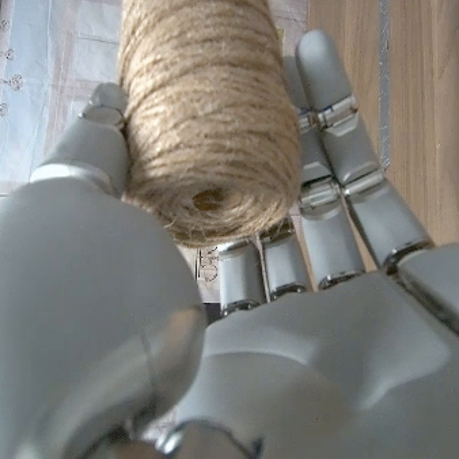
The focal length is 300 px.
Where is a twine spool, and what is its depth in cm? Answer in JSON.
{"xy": [212, 121], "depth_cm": 8.3}
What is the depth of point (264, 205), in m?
0.096
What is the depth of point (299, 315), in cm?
7.4
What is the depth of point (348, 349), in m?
0.062
